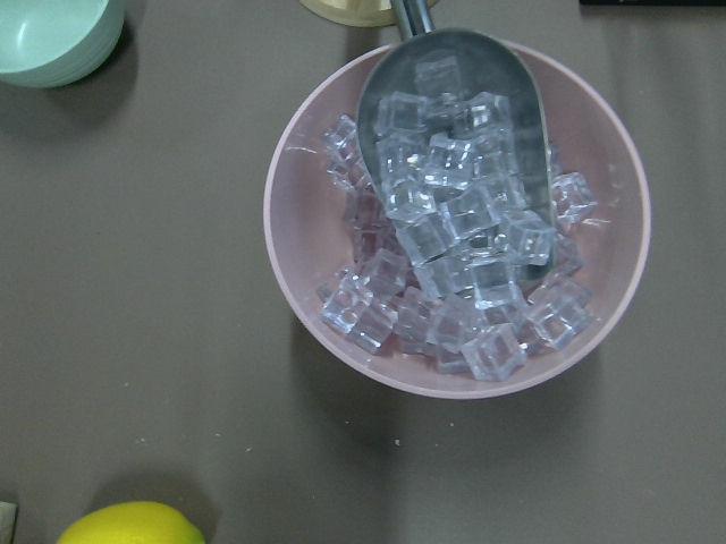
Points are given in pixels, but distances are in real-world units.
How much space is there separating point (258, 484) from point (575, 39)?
1.279 feet

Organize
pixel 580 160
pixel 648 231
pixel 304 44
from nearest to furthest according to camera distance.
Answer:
1. pixel 648 231
2. pixel 580 160
3. pixel 304 44

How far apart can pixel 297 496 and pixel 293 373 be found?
0.078 meters

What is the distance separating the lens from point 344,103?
30.8cm

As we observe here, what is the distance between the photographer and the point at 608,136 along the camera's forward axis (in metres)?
0.282

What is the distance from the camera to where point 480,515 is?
1.070 feet

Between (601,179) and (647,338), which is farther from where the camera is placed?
(647,338)

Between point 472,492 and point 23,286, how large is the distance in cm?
34.6

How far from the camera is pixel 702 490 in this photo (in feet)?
1.050

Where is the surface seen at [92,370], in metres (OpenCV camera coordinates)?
(-0.189, 0.070, 0.365)

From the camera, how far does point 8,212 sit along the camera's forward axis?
39.6 centimetres

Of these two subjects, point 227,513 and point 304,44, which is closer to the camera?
point 227,513

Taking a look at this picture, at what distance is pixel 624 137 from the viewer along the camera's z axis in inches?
10.73

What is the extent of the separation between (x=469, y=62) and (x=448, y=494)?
25.7 centimetres

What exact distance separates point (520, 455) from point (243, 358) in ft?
0.629

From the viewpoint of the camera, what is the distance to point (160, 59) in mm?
415

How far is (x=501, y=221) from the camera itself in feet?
0.902

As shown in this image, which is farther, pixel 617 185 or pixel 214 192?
pixel 214 192

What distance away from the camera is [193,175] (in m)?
0.391

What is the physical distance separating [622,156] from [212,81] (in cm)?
29.8

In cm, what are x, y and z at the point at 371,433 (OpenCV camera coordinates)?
(0.5, 10.6, 34.1)

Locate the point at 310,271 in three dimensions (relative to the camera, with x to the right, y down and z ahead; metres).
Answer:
(-0.032, 0.001, 0.309)

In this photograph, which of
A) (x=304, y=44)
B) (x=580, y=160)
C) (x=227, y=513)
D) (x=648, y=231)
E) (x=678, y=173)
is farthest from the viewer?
(x=304, y=44)
